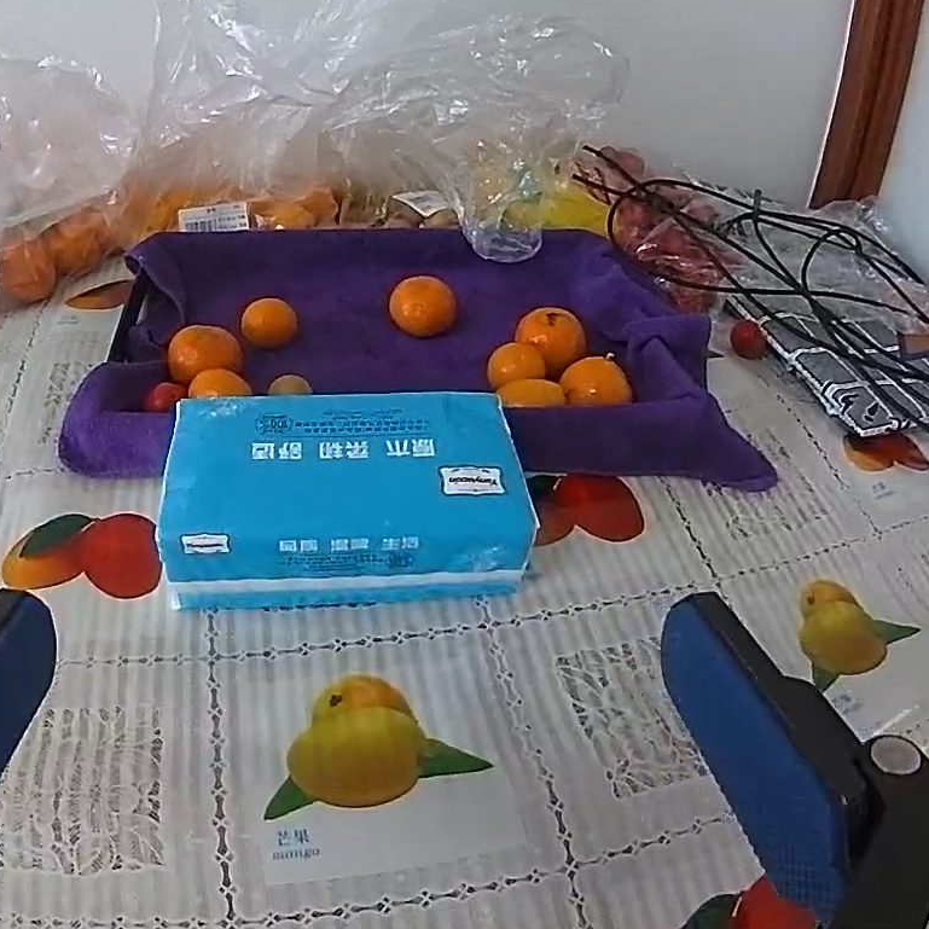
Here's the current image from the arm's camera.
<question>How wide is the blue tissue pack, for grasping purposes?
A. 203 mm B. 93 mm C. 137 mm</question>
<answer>B</answer>
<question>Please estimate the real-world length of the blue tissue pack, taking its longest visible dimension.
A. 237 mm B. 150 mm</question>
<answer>B</answer>
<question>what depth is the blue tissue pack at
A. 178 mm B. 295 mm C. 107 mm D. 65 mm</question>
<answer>B</answer>
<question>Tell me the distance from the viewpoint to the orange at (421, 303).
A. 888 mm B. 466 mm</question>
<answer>B</answer>
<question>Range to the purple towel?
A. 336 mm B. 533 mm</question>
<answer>B</answer>
